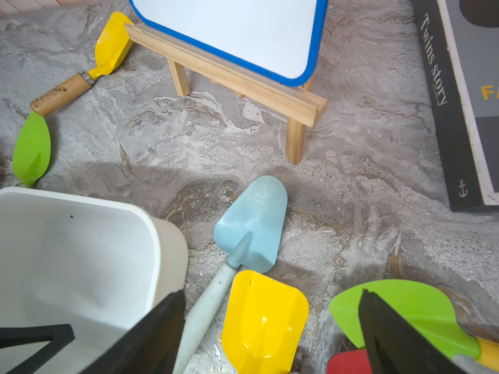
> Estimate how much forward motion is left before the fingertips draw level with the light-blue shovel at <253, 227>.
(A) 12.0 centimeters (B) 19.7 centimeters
(A) 12.0 centimeters
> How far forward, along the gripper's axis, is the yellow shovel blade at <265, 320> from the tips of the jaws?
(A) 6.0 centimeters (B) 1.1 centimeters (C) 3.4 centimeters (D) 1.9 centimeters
(A) 6.0 centimeters
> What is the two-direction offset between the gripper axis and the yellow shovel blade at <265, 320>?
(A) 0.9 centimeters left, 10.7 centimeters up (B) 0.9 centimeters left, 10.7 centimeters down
(B) 0.9 centimeters left, 10.7 centimeters down
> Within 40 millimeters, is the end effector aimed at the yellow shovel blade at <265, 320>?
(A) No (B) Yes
(A) No
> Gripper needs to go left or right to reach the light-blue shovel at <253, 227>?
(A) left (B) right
(A) left
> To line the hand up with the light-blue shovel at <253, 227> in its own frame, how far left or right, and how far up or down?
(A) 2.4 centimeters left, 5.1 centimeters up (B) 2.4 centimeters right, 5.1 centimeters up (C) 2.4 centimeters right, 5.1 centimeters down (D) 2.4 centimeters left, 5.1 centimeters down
(D) 2.4 centimeters left, 5.1 centimeters down
